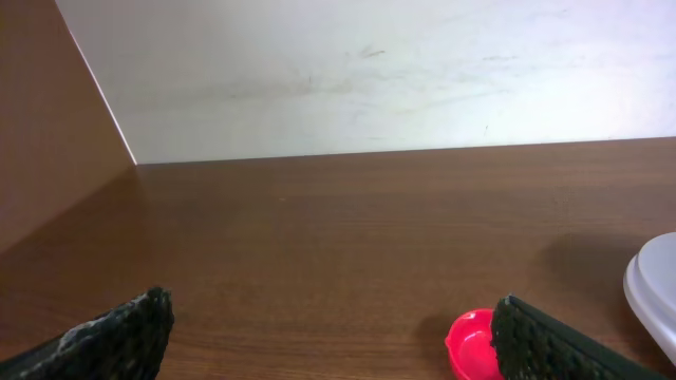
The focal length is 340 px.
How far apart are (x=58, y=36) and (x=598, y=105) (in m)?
0.90

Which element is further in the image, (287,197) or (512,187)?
(287,197)

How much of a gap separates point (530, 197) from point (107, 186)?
0.71 metres

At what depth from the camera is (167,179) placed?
0.63 meters

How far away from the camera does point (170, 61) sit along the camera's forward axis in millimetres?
608

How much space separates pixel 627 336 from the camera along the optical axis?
0.26 metres

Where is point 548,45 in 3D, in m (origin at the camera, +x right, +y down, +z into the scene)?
(0.311, -0.214, 0.501)

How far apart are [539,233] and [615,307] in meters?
0.10

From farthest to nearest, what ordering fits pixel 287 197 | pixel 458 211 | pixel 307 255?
pixel 287 197 → pixel 458 211 → pixel 307 255

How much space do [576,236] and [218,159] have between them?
0.61 metres

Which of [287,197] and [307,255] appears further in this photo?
[287,197]

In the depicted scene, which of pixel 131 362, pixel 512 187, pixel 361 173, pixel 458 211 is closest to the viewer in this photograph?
pixel 131 362

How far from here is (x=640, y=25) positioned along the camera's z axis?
47.1 centimetres

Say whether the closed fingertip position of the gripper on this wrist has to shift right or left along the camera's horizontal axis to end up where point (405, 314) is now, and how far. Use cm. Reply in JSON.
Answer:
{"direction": "right", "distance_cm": 6.0}

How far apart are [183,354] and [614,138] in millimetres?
676

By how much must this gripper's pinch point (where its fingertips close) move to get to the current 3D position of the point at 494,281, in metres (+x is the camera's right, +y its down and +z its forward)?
(0.149, 0.052, 0.227)

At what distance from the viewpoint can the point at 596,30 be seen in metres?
0.48

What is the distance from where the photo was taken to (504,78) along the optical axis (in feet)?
1.75

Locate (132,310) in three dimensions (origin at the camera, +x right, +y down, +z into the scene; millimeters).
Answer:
(-48, 28, 80)

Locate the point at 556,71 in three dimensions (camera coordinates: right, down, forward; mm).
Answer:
(332, -182, 516)

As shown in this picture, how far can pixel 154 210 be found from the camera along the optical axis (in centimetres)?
52.9

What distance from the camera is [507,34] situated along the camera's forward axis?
503 millimetres

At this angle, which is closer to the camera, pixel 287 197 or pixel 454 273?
pixel 454 273

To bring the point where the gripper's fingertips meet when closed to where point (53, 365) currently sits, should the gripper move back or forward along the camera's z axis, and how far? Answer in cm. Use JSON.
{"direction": "back", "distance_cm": 3.7}

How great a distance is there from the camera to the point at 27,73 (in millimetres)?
536

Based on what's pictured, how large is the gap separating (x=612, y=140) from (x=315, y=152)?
0.50 m

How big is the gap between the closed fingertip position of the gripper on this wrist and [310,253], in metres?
0.30
